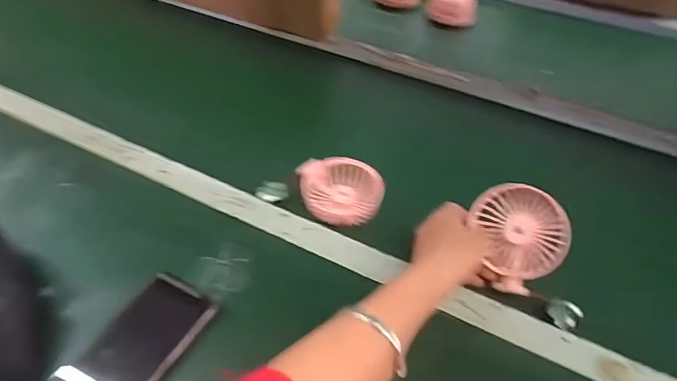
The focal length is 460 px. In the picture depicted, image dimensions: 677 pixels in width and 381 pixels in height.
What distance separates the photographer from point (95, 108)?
1.272 meters

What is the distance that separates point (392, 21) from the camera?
0.914 metres

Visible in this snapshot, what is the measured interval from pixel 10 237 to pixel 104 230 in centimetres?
8.5

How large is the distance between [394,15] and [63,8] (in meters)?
0.804

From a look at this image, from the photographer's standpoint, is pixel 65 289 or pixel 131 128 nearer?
pixel 65 289

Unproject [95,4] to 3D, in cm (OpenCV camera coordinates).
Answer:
(-58.5, -44.8, 110.6)

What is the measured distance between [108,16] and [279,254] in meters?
0.938

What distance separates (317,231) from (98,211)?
0.257 meters

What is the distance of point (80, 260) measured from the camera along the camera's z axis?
46.4 cm

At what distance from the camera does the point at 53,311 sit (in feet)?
1.405

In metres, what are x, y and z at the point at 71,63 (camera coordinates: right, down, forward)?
(-0.702, -0.333, 1.205)

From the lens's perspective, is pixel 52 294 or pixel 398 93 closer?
pixel 52 294

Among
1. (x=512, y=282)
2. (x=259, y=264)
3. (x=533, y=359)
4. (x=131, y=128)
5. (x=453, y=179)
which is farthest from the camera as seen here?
(x=131, y=128)

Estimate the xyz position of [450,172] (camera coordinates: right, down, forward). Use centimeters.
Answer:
(19.8, -3.2, 80.6)

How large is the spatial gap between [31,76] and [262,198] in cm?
101.1

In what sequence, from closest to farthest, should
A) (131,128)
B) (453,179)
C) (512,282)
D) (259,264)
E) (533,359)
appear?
(533,359) < (512,282) < (259,264) < (453,179) < (131,128)

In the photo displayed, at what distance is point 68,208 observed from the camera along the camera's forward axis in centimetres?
52.5

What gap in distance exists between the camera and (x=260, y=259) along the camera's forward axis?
50.7 centimetres

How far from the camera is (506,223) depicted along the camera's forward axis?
0.467m

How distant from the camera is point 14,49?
1.160 meters

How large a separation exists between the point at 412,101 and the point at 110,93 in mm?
888

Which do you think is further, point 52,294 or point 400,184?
point 400,184

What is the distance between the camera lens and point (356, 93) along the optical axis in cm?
88.9
